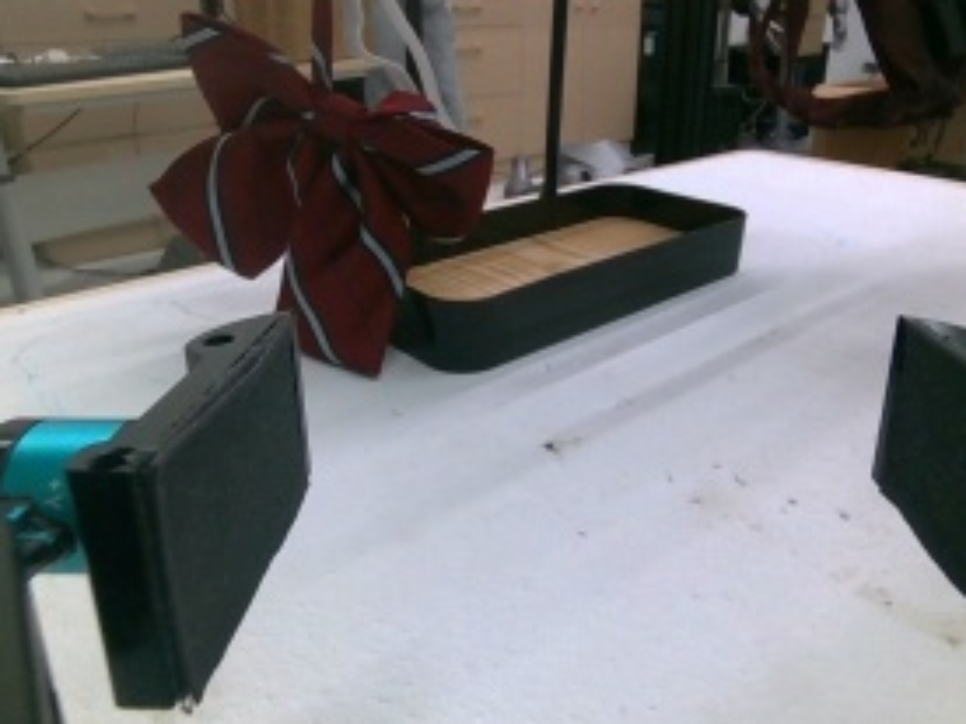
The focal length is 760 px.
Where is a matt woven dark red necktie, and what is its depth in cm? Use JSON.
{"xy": [320, 173], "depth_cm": 29.7}
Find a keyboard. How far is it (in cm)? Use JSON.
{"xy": [117, 61], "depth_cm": 142.4}
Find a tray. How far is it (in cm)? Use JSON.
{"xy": [530, 295], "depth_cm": 30.1}
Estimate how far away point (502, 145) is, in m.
3.18
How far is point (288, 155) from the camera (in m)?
0.30
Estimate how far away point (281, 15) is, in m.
1.52
